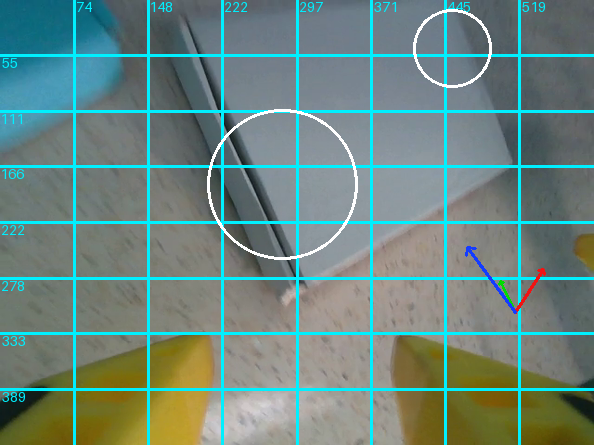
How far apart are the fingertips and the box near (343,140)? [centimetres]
12.1 cm

